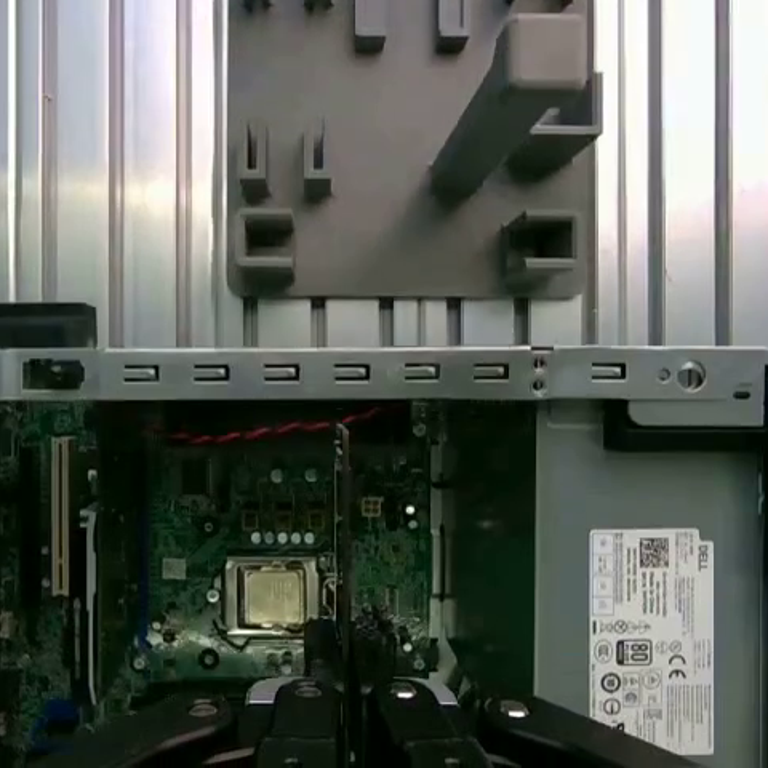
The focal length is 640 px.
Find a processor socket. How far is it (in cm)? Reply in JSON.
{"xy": [269, 592], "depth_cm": 35.0}
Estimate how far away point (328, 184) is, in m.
0.347
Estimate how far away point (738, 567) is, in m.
0.213
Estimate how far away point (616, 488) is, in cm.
21.4
